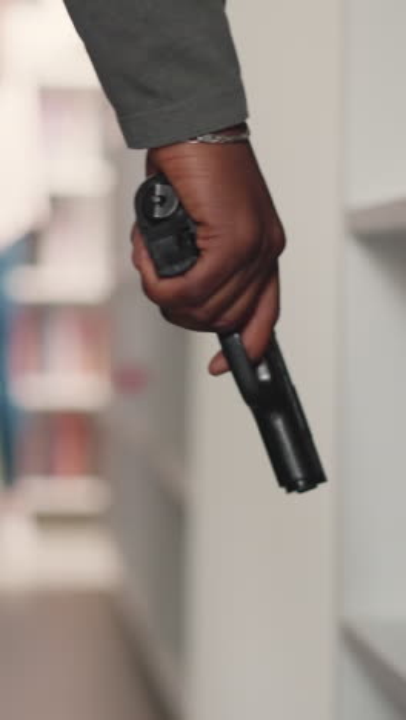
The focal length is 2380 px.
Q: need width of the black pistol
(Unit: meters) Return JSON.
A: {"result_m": 0.03}
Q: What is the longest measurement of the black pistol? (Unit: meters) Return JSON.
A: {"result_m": 0.18}
